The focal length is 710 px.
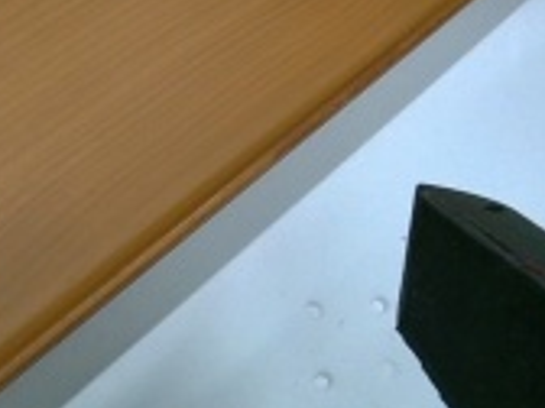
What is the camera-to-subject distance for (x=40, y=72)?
16.6 centimetres

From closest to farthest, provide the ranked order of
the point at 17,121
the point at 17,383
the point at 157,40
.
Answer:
the point at 17,383 < the point at 17,121 < the point at 157,40

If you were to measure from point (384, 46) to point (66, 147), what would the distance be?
0.297 feet

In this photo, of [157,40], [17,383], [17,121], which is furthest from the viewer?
[157,40]

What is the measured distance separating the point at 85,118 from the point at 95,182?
18 millimetres

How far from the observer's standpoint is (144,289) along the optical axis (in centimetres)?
15.1

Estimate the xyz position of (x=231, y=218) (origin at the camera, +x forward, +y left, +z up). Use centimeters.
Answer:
(16.4, 1.0, -0.3)

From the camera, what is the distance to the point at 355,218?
17.4cm

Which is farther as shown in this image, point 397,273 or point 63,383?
point 397,273

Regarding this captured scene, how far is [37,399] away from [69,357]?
1.1 cm

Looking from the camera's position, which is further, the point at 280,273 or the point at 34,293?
the point at 280,273

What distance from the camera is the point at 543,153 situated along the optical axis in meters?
0.198

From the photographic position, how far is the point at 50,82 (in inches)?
6.52

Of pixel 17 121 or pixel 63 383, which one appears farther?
pixel 17 121

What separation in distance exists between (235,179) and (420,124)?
0.061m

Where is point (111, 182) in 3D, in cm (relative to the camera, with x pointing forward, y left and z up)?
(15.8, 3.7, 0.5)

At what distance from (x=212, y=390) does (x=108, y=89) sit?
76 millimetres

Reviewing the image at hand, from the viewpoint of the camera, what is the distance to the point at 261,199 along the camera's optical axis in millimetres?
169

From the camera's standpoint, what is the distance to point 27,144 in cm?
15.7

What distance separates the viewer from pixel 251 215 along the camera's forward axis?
0.546 feet

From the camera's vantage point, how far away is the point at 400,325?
111mm

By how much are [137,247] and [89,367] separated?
1.11 inches

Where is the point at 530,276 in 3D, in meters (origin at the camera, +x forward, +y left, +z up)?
(0.083, -0.027, -0.008)
